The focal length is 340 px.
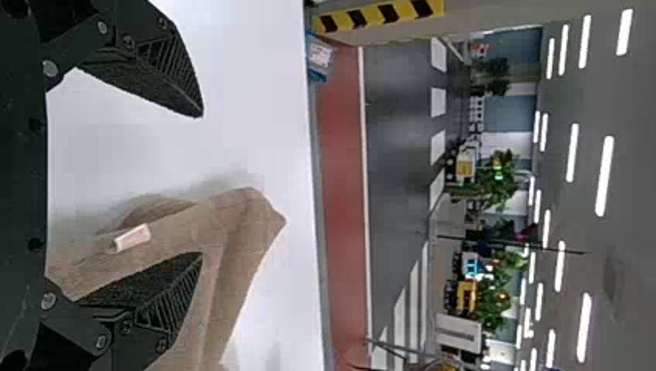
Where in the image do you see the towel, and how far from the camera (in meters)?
[235,224], 0.355 meters

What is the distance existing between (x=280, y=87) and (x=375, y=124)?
300.2 cm

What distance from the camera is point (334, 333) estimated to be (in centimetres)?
269.9

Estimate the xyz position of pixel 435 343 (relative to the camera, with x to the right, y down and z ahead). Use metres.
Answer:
(2.338, 3.489, 7.256)

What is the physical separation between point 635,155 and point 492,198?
420.8cm

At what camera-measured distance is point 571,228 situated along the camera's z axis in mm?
6899

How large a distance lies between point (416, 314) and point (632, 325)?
284.7 centimetres

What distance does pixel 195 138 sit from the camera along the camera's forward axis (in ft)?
1.111

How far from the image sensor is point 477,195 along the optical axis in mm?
8282

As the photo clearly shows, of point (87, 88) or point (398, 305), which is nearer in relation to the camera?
point (87, 88)

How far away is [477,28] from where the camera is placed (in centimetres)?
225.9

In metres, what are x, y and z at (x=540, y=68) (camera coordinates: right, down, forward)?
(7.963, -4.330, 12.438)

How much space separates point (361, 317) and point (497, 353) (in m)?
10.642

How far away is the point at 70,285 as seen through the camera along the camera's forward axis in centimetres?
23.4

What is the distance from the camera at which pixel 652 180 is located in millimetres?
3687

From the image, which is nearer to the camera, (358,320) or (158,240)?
(158,240)

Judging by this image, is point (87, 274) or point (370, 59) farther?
point (370, 59)

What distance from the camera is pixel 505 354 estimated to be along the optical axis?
1122.3 centimetres
